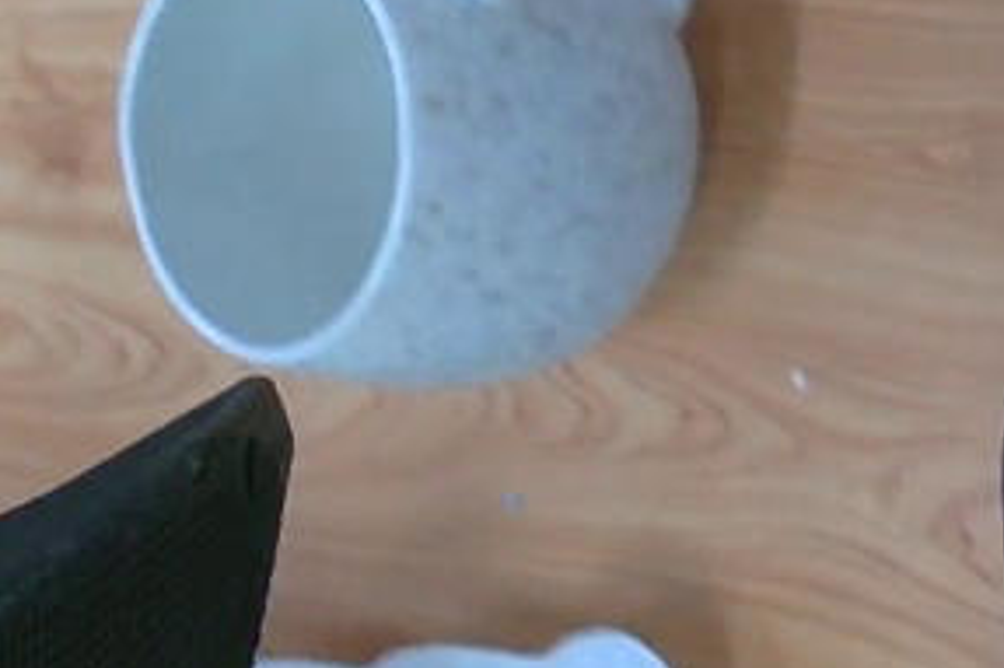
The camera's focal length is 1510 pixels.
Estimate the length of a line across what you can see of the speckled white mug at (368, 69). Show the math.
Real size ≈ 10.5 cm
Edge pixels: (128, 52), (693, 92)
Size in the image = √((693 − 128)² + (92 − 52)²) = 566 px
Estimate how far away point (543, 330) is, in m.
0.276
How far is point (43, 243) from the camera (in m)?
0.445
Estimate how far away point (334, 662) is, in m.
0.348
